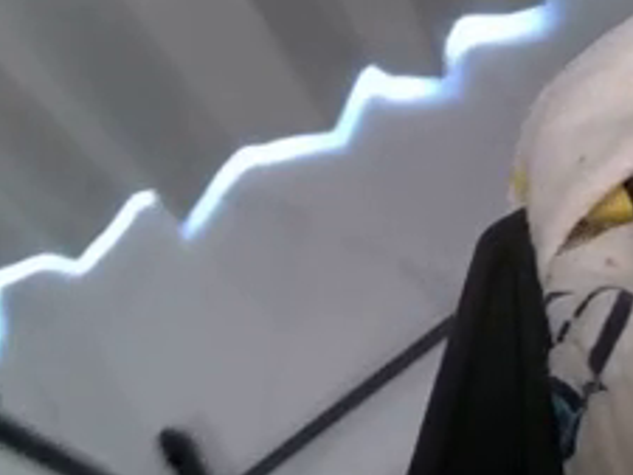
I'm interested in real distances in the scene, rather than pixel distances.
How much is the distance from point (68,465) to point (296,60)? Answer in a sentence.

The real-world distance between point (68,465) and point (296,60) is approximately 0.73 m.

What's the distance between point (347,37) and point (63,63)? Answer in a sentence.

Measured point to point, point (347,37) and point (63,63) are 0.41 m apart.

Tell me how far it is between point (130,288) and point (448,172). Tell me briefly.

The distance of point (130,288) from point (448,172) is about 0.48 m.

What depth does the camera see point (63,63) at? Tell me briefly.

The range from the camera to point (63,63) is 1.21 m.

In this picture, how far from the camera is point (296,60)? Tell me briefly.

Point (296,60) has a depth from the camera of 1.37 m.

